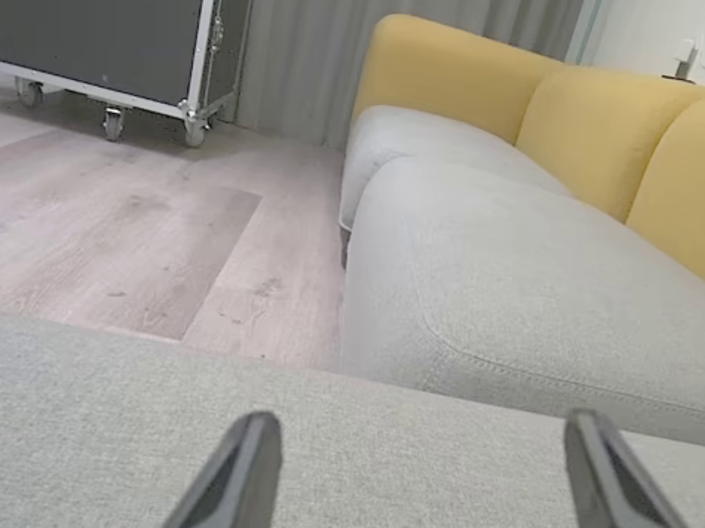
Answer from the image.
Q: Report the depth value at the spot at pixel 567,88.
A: approximately 2.36 metres
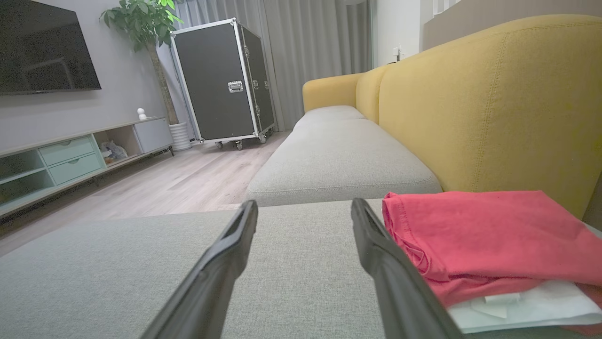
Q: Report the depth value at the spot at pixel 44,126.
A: approximately 1.83 metres
